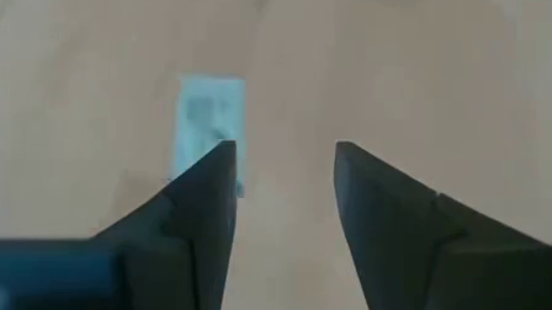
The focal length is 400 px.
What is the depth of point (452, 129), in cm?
22.8
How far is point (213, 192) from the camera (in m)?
0.075
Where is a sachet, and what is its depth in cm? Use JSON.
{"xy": [210, 119], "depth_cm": 21.7}
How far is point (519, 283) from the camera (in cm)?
4.5
